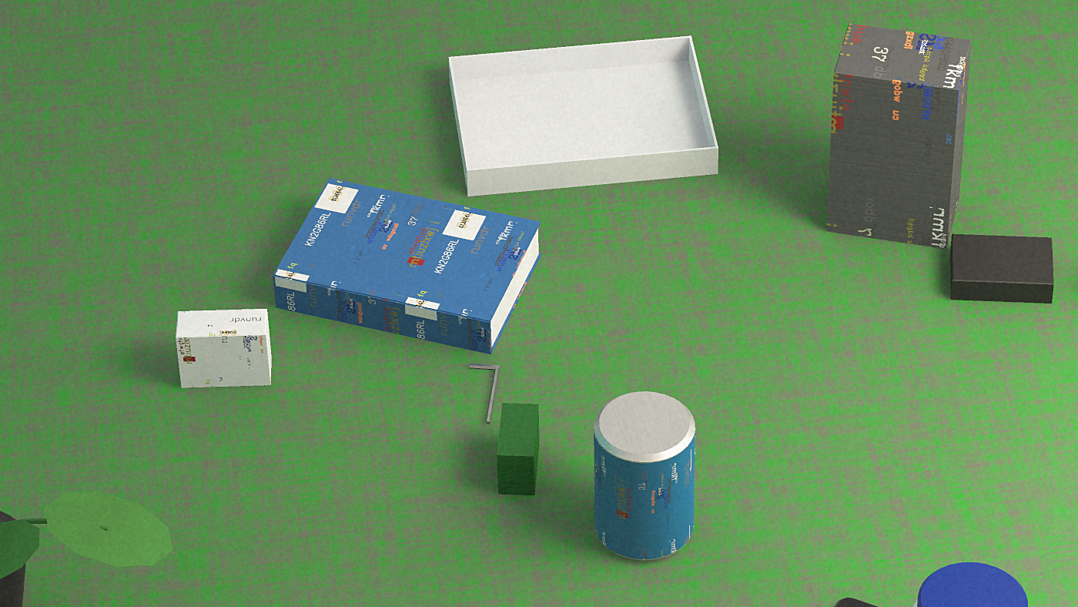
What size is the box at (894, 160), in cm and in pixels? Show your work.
Actual size ≈ 17.7 cm
Edges: (888, 239), (904, 31)
Size in the image = √((904 - 888)² + (239 - 31)²) = 209 px
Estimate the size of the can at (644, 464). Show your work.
Actual size ≈ 12.6 cm
Edges: (644, 391), (644, 559)
Size in the image = 559 - 391 = 168 px
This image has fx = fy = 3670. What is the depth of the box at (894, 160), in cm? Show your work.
Distance from the camera = focal length × actual size / size in the image = 3670 × 17.7 / 209 = 310.8 cm
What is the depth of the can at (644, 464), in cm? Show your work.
Distance from the camera = focal length × actual size / size in the image = 3670 × 12.6 / 168 = 275.2 cm
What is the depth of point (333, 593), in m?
2.700
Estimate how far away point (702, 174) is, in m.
3.045
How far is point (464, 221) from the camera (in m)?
2.954
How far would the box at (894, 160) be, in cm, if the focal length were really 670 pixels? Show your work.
Distance from the camera = focal length × actual size / size in the image = 670 × 17.7 / 209 = 56.7 cm
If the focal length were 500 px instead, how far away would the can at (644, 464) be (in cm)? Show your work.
Distance from the camera = focal length × actual size / size in the image = 500 × 12.6 / 168 = 37.5 cm
